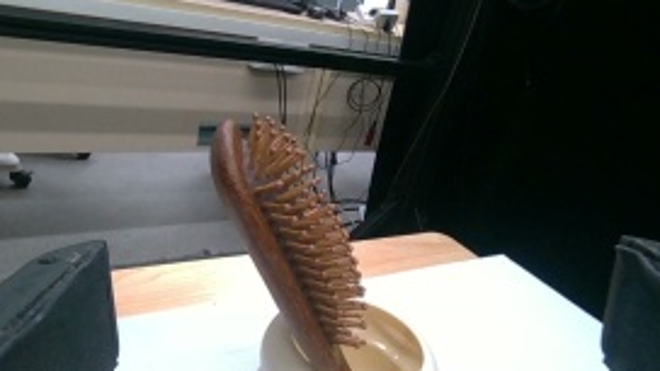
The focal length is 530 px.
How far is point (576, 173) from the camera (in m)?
1.39
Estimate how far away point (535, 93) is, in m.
1.47
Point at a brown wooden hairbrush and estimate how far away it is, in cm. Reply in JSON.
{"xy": [263, 170], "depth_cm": 21.7}
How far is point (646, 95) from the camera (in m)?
1.21
